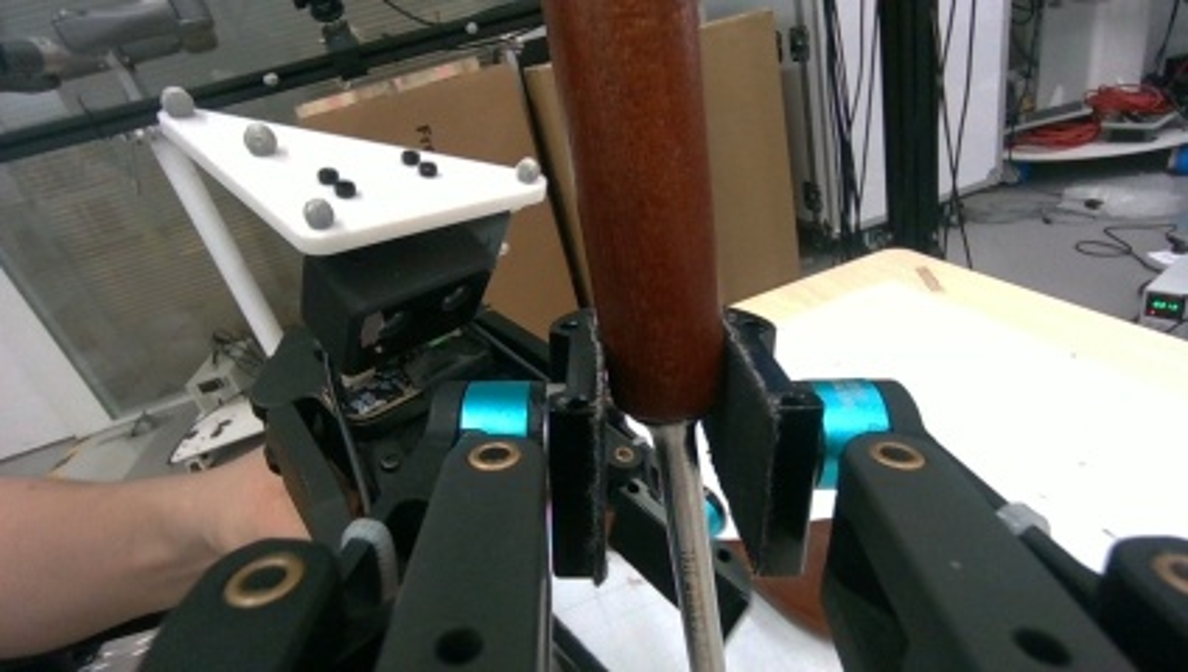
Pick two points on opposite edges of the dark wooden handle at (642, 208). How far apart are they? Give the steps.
Physical size: about 1.8 cm
Opposite edges: (580, 213), (708, 203)
Size in pixels = sqrt((708 - 580)^2 + (213 - 203)^2) = 128 px
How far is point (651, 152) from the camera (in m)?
0.082
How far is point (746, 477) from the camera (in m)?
0.088
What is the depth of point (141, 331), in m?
2.415
